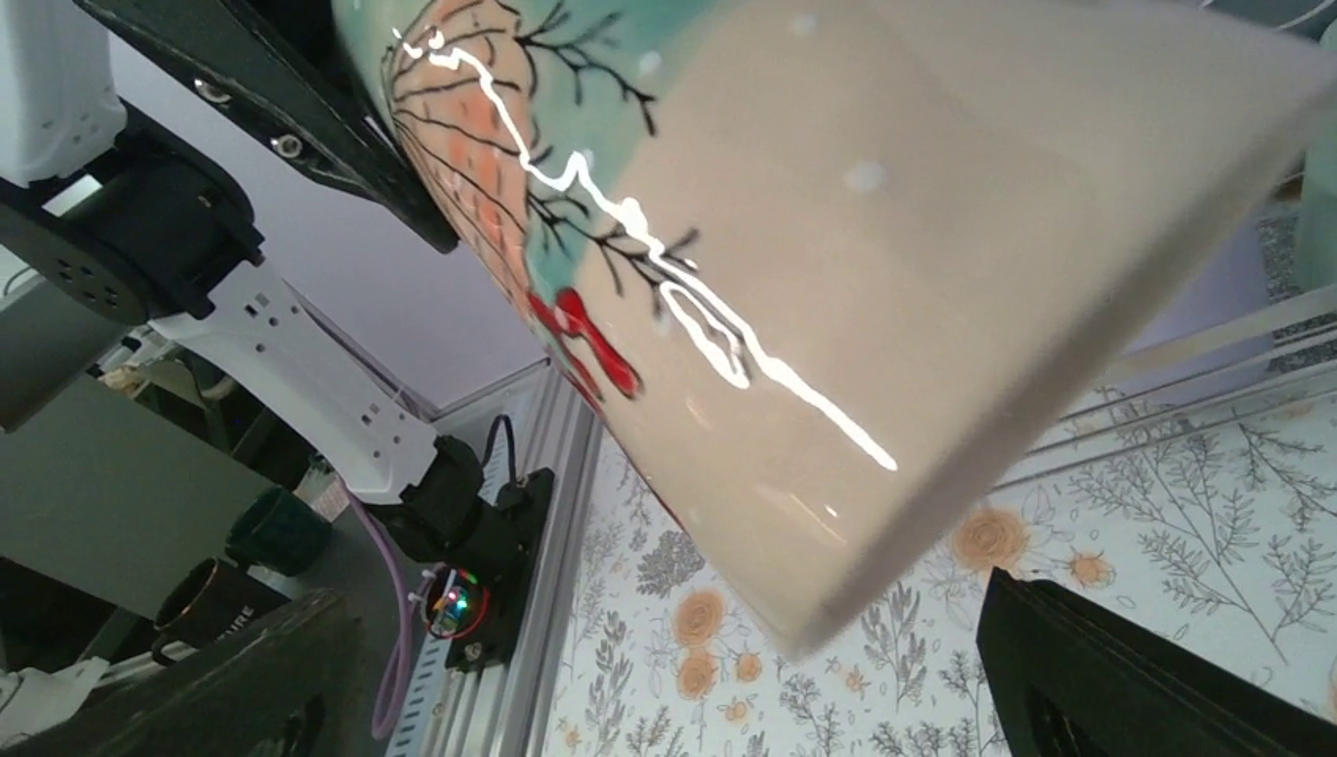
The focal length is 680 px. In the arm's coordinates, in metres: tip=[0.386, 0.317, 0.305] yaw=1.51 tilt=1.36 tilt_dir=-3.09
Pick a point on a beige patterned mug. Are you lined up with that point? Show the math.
Beige patterned mug: at (833, 216)
Where the gripper would land if lowered vertically: below the picture
Error right in the picture ≈ 0.041 m
Error up in the picture ≈ -0.002 m
Picture right, in the arm's axes = (cos(yaw), sin(yaw)) = (cos(1.51), sin(1.51)) = (0.061, 0.998)
Picture up, in the arm's axes = (-sin(yaw), cos(yaw)) = (-0.998, 0.061)
Move = error right × picture right + error up × picture up = 0.041 × (0.061, 0.998) + (-0.002) × (-0.998, 0.061) = (0.004, 0.041) m
Goal = tip + move = (0.386, 0.317) + (0.004, 0.041) = (0.390, 0.358) m
Length of the move = √(0.004² + 0.041²) = 0.041 m
Lined up (within 0.02 m)? 0.041 ≥ 0.02, so no
